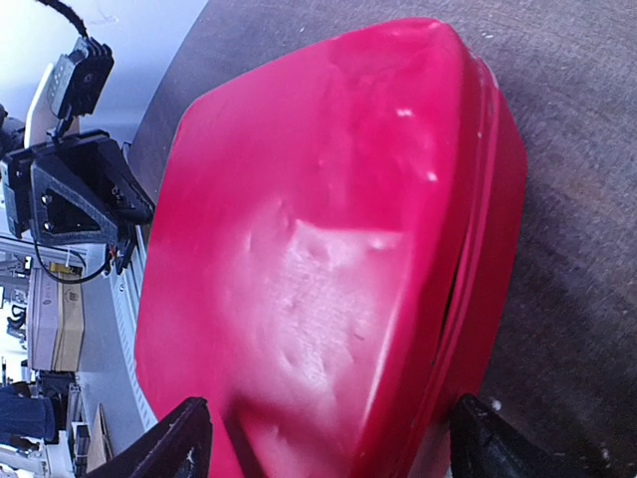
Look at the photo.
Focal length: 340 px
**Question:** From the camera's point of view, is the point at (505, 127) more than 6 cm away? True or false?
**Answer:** true

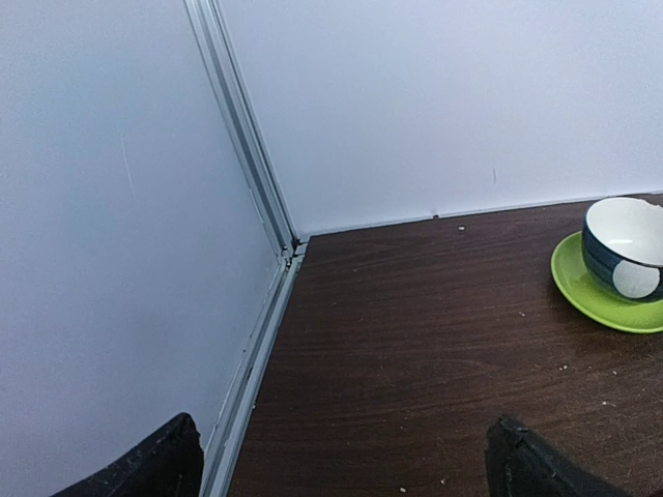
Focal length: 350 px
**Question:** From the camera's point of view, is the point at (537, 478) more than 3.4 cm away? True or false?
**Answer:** true

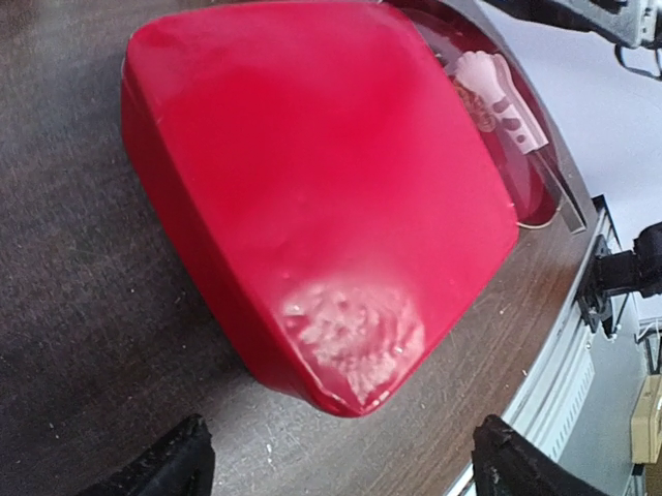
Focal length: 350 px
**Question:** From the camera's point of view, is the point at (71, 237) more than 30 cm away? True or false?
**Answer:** false

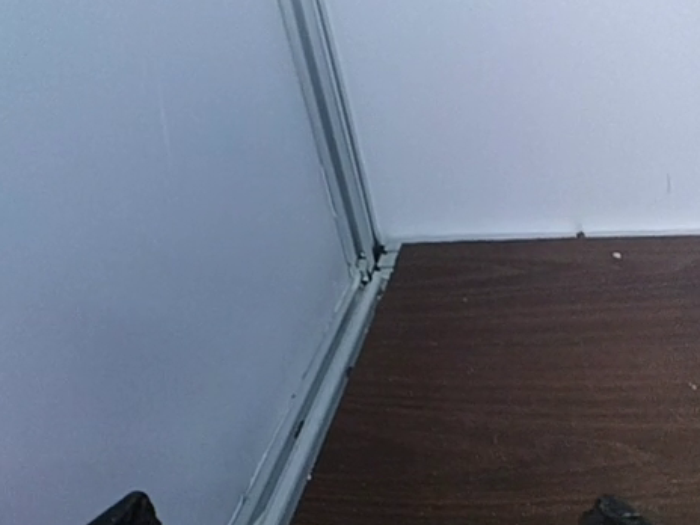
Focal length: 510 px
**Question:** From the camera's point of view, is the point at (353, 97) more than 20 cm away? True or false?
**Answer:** true

